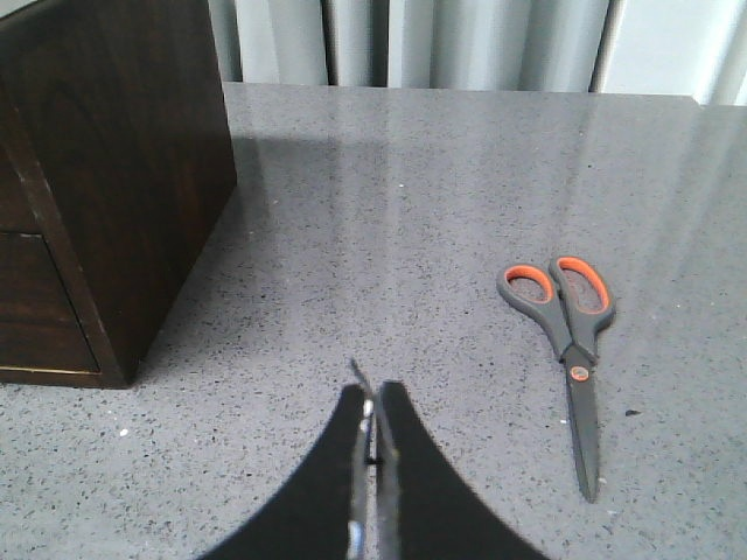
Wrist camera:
Operator: how much further forward from the jaw tips to the drawer @ (42,337)
Robot: 19.4 centimetres
Operator: Given the gripper's current pointing direction, how far ahead of the fingertips is the scissors @ (572,326)?
Robot: 24.5 centimetres
Operator: How far is the scissors @ (572,326) laterally from where the fingertips are?
Robot: 13.3 centimetres right
Operator: Should the end effector go left or right so it's aligned with the drawer @ (42,337)?
Robot: left
